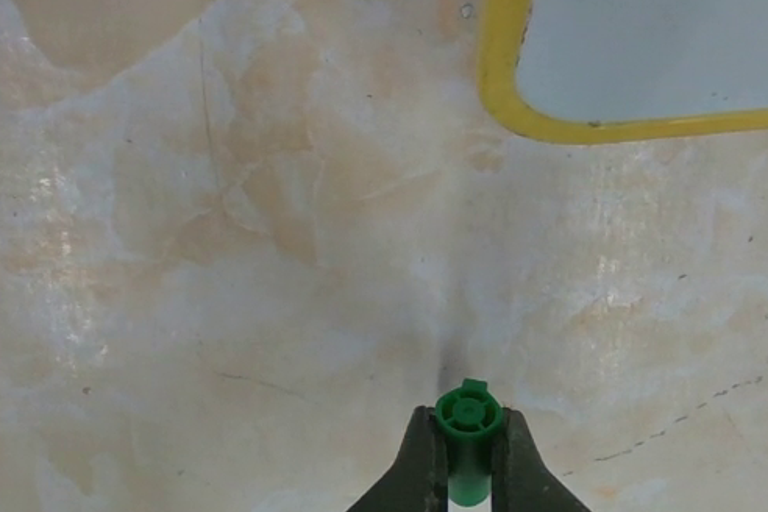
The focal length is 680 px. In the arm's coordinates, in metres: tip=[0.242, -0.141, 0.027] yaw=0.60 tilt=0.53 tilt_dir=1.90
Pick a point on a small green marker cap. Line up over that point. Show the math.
Small green marker cap: pixel (469, 417)
Spot straight below the gripper: (463, 392)
Gap right in the image ≈ -0.004 m
Gap up in the image ≈ 0.014 m (measured parallel to the ground, though from here the point appears below the landing spot)
Image right, in the arm's axes = (cos(yaw), sin(yaw)) = (cos(0.60), sin(0.60)) = (0.825, 0.565)
Image up, in the arm's axes = (-sin(yaw), cos(yaw)) = (-0.565, 0.825)
Move = gap right × image right + gap up × image up = -0.004 × (0.825, 0.565) + 0.014 × (-0.565, 0.825) = (-0.011, 0.009) m
Target = tip + move = (0.242, -0.141) + (-0.011, 0.009) = (0.231, -0.132) m
Length of the move = √((-0.011)² + 0.009²) = 0.014 m
Lined up to begin with (within 0.02 m)? 0.014 < 0.02, so yes
